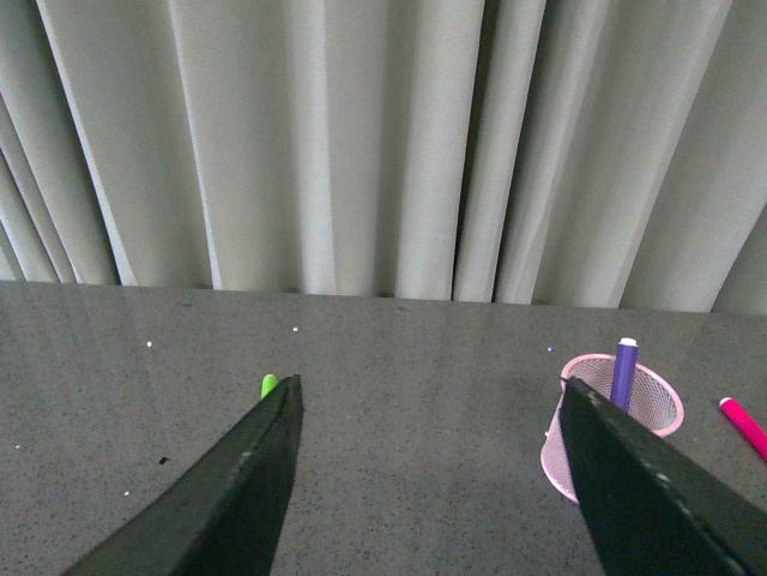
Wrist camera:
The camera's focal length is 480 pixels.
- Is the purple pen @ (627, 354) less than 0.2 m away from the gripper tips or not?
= No.
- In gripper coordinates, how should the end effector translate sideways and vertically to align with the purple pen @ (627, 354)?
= Right: 0.192 m; down: 0.169 m.
